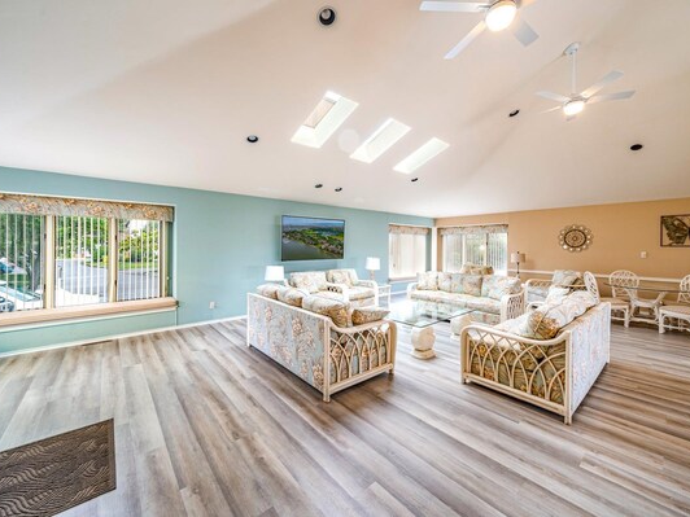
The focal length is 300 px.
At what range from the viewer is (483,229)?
815 centimetres

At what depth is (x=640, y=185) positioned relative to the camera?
17.5ft

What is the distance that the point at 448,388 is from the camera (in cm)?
296

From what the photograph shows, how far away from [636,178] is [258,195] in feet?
22.4

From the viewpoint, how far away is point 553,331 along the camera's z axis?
96.8 inches

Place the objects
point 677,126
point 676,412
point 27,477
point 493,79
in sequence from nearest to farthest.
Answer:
point 27,477, point 676,412, point 493,79, point 677,126

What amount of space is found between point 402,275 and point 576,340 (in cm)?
642

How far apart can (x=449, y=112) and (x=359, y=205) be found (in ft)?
11.5

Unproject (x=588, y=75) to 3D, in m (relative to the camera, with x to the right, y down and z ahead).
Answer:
(2.87, -2.15, 3.46)

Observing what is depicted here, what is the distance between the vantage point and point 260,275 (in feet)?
19.8

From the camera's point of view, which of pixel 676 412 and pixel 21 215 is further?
pixel 21 215

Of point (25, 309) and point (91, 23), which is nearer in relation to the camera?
point (91, 23)

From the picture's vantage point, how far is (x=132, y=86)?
288cm

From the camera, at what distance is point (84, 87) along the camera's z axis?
2793 millimetres

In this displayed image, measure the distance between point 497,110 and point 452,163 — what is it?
1.43m

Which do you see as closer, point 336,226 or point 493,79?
point 493,79

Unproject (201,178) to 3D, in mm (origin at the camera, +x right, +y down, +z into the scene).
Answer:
(-2244, -1267, 4824)

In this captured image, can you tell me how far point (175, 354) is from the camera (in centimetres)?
391

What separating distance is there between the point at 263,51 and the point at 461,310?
4348mm

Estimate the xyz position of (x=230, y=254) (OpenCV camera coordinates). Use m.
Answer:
(-2.09, -0.07, 5.61)

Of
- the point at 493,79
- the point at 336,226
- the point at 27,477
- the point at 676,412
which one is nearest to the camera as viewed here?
the point at 27,477

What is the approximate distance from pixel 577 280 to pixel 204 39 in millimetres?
6978

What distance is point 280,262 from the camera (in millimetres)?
6304
